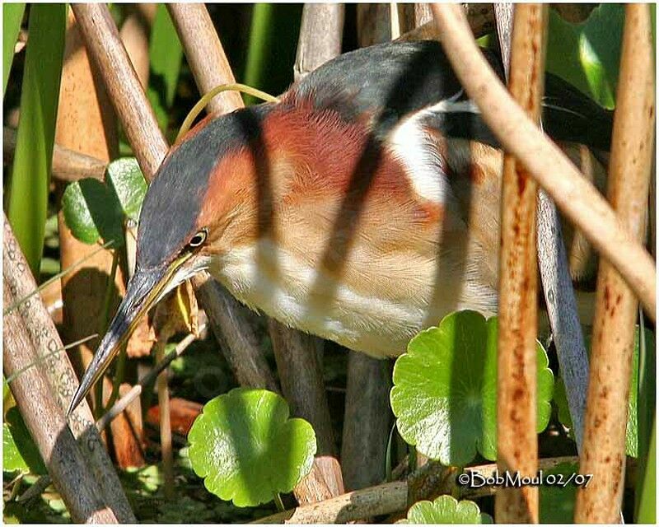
<question>How far from the camera would you say the bird at x=344, y=202 is?
A. 22 cm B. 45 cm C. 185 cm D. 92 cm</question>
<answer>B. 45 cm</answer>
<question>How far from the camera would you say pixel x=291, y=292 is?
A. 31 cm B. 46 cm C. 14 cm D. 21 cm</question>
<answer>B. 46 cm</answer>
<question>How far from the camera would you say pixel x=149, y=450 is?
A. 85 cm B. 59 cm</question>
<answer>B. 59 cm</answer>
<question>How far from the camera would you say pixel x=403, y=402 is?
A. 39 cm B. 25 cm</question>
<answer>A. 39 cm</answer>
<question>How far from the camera would you say pixel x=7, y=19 is?
A. 67 cm B. 45 cm</question>
<answer>B. 45 cm</answer>
